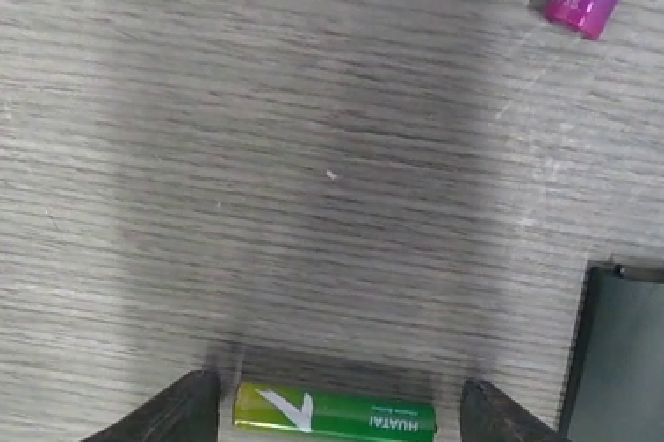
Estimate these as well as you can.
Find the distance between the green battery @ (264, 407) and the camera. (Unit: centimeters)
14.2 centimeters
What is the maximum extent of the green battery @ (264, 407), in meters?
0.042 meters
